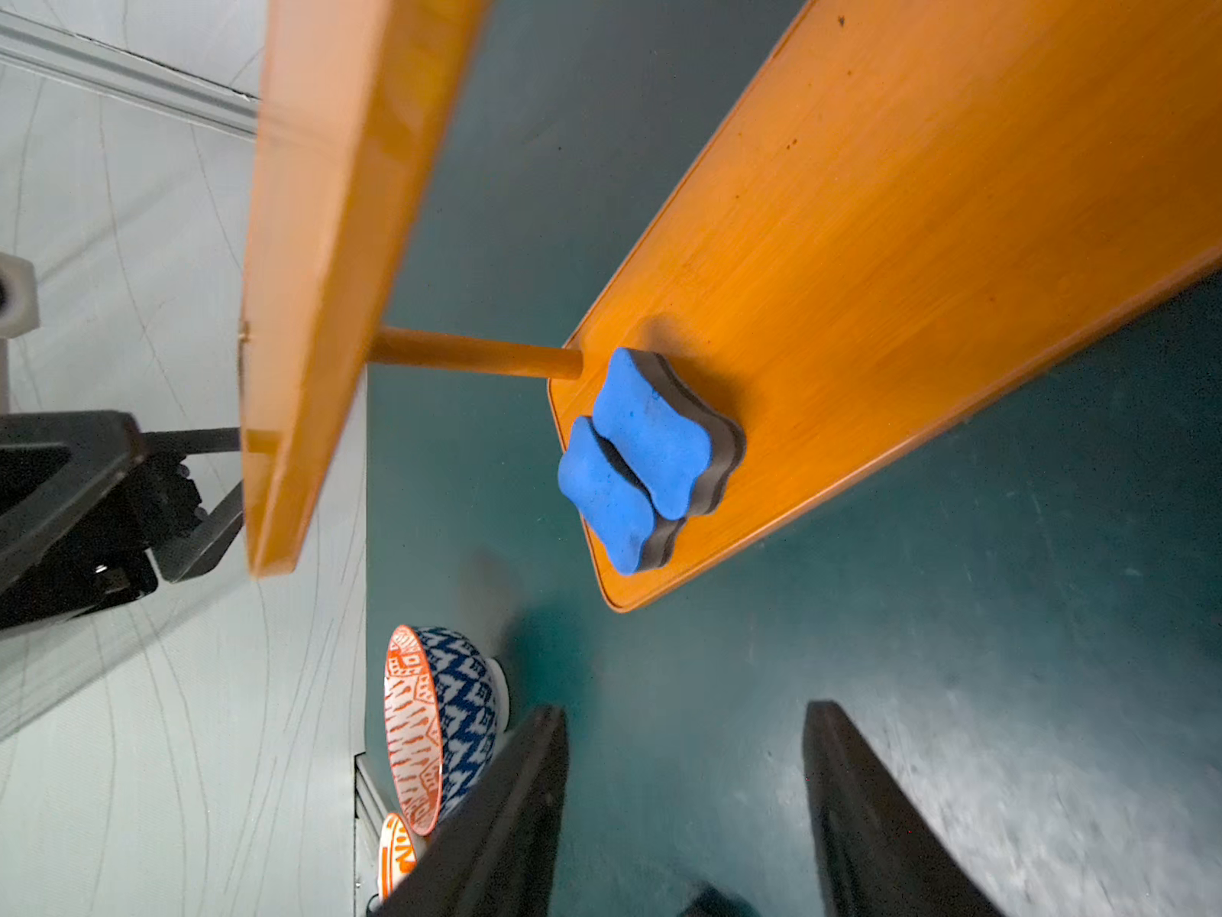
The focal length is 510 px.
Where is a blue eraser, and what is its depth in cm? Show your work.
Location: (596, 479)
Opposite edges: (565, 452), (663, 564)
Size in the image = sqrt((663 - 565)^2 + (564 - 452)^2) = 149 px
Physical size ≈ 6.4 cm
Depth = focal length * physical size / size in the image = 510 * 6.4 / 149 = 21.9 cm
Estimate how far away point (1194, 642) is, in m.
0.111
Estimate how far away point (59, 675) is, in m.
0.493
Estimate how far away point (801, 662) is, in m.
0.183
